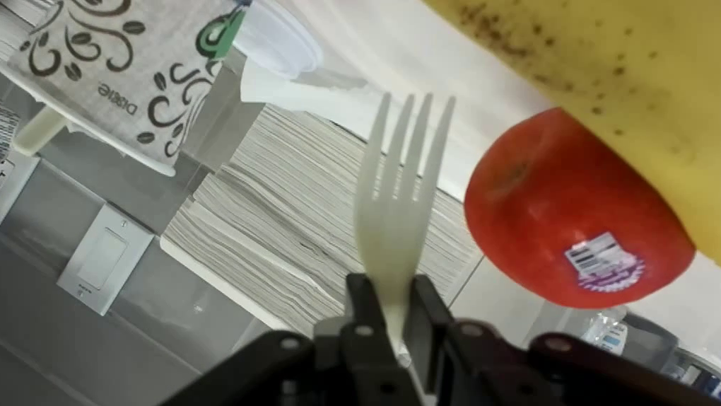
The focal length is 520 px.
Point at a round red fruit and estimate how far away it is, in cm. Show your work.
Location: (572, 213)
Edges: (487, 151), (651, 293)
Span in pixels = √((651 − 487)² + (293 − 151)²) = 217 px
Physical span ≈ 7.5 cm
Depth = focal length × physical span / span in pixels = 520 × 7.5 / 217 = 18.0 cm
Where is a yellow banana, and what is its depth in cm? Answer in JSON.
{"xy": [629, 85], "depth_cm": 11.8}
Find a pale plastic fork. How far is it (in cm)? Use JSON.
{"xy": [396, 206], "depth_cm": 16.7}
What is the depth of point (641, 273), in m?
0.169
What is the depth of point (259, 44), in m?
0.334
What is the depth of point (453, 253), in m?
0.462
